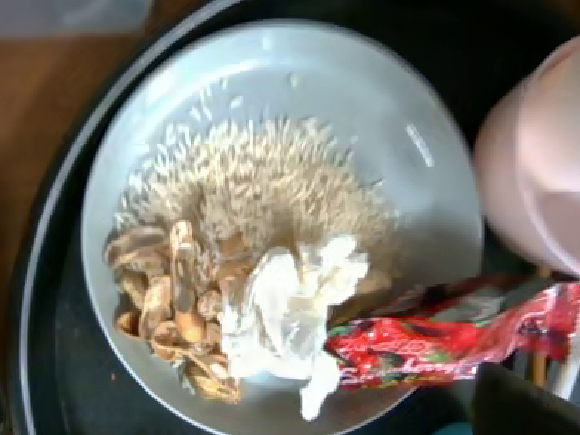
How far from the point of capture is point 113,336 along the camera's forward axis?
19.2cm

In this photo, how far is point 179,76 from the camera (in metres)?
0.204

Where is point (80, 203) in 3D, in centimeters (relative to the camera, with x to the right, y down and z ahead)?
(-8.9, -0.6, 19.5)

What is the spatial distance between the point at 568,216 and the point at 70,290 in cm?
26.0

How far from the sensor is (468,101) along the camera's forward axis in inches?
10.57

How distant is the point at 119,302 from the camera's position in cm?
20.0

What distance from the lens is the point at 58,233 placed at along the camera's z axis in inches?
7.45

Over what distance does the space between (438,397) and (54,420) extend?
192 millimetres

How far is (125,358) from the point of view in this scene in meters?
0.190

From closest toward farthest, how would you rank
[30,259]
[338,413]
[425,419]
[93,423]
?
[30,259] < [93,423] < [338,413] < [425,419]

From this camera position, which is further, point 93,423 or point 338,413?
point 338,413

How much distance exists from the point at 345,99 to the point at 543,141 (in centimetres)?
9.1

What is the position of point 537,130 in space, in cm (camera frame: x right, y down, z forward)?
(11.1, -3.9, 22.8)

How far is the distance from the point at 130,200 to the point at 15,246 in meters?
0.054

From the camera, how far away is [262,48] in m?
0.217

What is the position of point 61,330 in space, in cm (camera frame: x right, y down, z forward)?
(-9.9, 4.9, 19.9)

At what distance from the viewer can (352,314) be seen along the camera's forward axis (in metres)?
0.215

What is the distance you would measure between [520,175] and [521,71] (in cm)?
9.1

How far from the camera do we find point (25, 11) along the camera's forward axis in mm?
197

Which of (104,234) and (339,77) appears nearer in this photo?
(104,234)

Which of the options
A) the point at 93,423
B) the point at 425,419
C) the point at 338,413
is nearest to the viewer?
the point at 93,423

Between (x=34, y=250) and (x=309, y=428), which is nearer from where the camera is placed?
(x=34, y=250)

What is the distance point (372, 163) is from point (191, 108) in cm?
9.2
